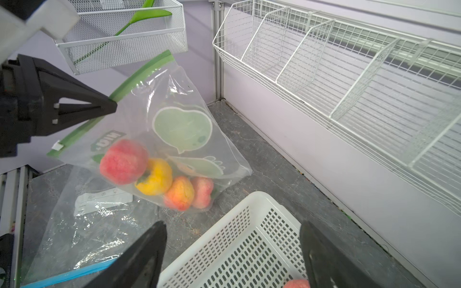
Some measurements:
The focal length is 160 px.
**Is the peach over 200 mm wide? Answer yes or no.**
no

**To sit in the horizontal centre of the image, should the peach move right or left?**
right

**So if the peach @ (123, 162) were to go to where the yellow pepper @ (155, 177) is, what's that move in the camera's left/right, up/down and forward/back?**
30 mm to the right, 31 mm down and 44 mm forward

